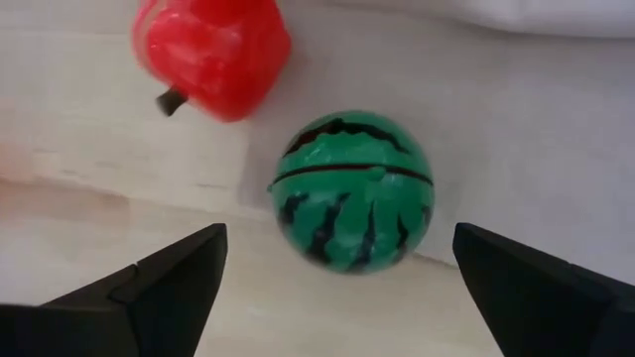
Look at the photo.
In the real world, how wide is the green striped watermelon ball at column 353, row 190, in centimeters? about 5.8 centimeters
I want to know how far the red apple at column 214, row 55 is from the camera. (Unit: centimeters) about 12.2 centimeters
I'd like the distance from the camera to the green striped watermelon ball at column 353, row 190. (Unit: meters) about 0.102 meters
